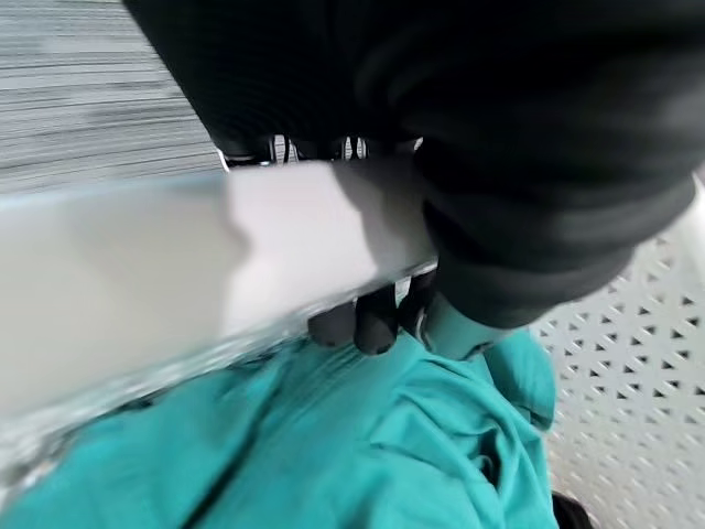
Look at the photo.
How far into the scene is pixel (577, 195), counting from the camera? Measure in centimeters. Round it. Roughly 6 cm from the viewpoint.
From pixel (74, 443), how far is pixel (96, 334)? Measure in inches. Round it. approx 3 in
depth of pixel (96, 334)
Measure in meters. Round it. Around 0.06 m.
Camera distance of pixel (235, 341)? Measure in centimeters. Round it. It's roughly 8 cm from the lens.
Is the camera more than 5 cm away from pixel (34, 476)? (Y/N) Y.
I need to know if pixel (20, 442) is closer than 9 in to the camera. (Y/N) Y.
